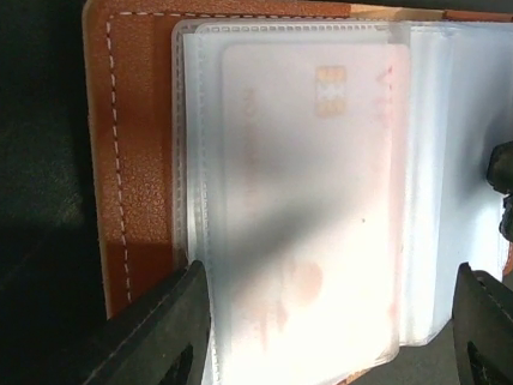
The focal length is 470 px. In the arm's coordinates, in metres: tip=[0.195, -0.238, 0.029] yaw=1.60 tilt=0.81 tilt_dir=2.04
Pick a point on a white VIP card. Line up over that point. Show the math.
White VIP card: pixel (305, 262)
Spot straight below the gripper: (288, 271)
Offset right in the picture ~ 0.005 m
Offset up in the picture ~ 0.001 m
Picture right, in the arm's axes = (cos(yaw), sin(yaw)) = (cos(1.60), sin(1.60)) = (-0.029, 1.000)
Picture up, in the arm's axes = (-sin(yaw), cos(yaw)) = (-1.000, -0.029)
Move = offset right * picture right + offset up * picture up = 0.005 * (-0.029, 1.000) + 0.001 * (-1.000, -0.029) = (-0.001, 0.005) m
Goal = tip + move = (0.195, -0.238) + (-0.001, 0.005) = (0.194, -0.233) m
Length of the move = sqrt((-0.001)**2 + 0.005**2) = 0.005 m
Lined up before the move (within 0.02 m)? 0.005 < 0.02, so yes
